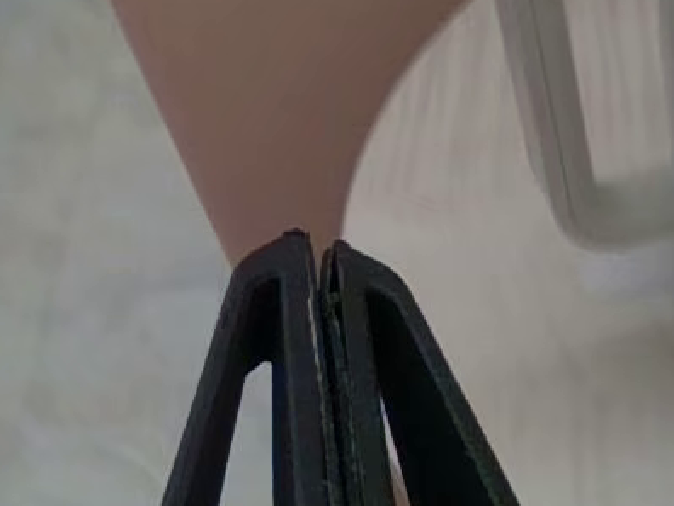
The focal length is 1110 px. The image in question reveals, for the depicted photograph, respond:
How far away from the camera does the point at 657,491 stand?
38.0 centimetres

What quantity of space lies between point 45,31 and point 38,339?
1032mm

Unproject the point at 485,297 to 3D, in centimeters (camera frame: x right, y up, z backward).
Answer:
(5.9, -1.9, -45.6)

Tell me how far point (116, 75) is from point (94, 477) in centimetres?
105.0

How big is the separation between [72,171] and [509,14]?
182.6cm

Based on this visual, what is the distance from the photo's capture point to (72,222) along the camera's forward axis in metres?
1.949

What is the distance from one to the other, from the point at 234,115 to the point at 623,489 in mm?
516

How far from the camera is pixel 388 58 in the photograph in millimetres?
802

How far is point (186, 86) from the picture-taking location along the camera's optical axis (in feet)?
2.678

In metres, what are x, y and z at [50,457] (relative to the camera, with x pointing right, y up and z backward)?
(-0.409, -0.292, -1.541)

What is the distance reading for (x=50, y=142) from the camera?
216.8 centimetres

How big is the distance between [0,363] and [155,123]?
23.79 inches

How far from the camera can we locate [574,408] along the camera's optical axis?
411 millimetres

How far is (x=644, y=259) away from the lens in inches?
17.79

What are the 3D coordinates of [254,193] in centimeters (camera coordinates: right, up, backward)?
(-6.7, 4.6, -88.7)

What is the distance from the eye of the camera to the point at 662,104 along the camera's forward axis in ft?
1.684

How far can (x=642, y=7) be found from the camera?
0.575 m
